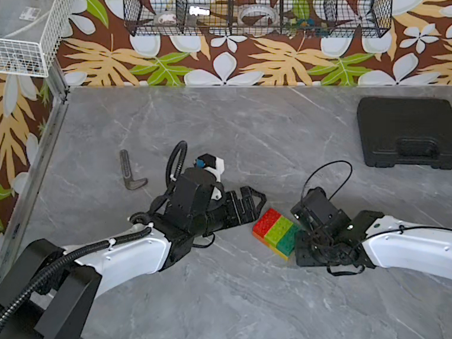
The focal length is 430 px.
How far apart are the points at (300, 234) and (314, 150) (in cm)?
31.9
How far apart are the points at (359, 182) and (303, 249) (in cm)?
29.5
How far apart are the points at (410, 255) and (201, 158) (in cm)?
41.8
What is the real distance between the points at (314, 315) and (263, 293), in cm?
10.8
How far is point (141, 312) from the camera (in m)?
0.853
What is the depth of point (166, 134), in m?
1.133
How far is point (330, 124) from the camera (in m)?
1.152
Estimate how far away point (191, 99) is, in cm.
121.2
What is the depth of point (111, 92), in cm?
124.1
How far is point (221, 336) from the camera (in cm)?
82.1
